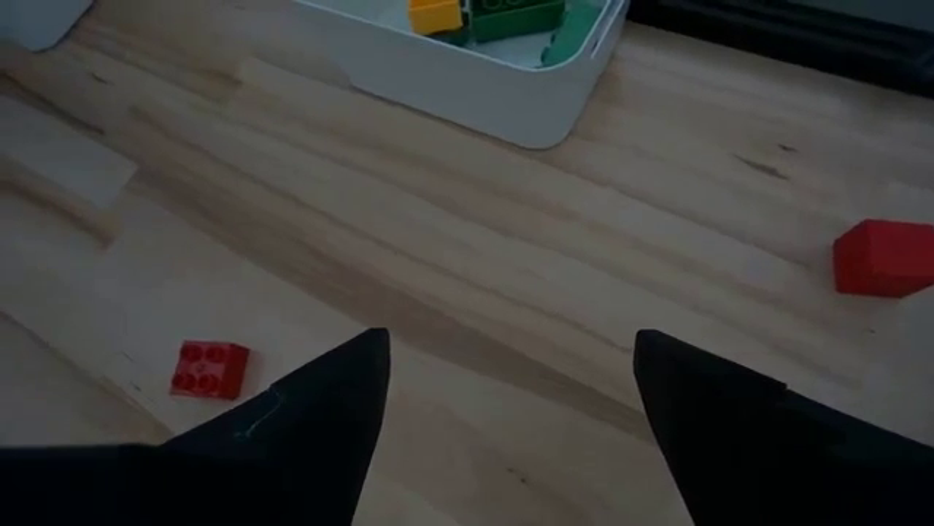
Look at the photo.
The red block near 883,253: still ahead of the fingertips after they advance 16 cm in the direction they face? No
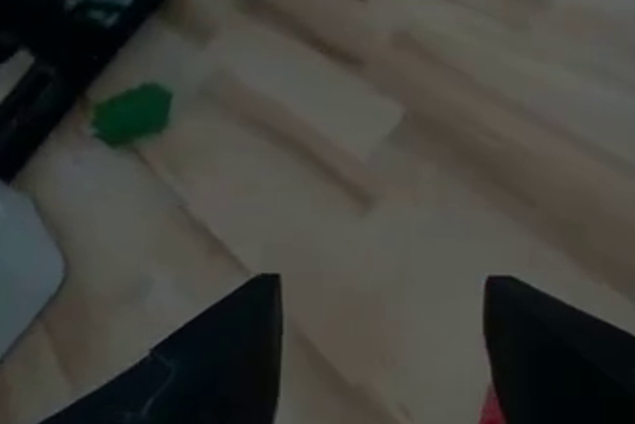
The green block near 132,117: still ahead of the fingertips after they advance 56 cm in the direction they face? No
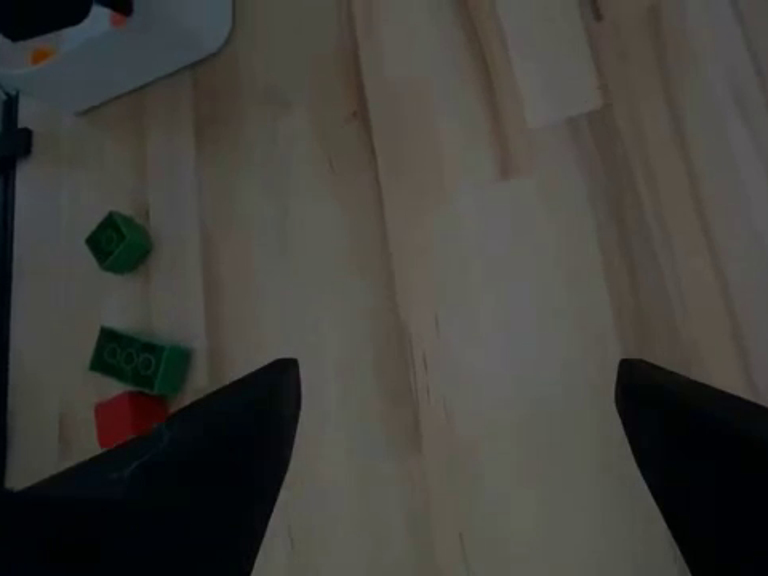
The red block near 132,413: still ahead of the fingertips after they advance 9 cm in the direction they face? Yes
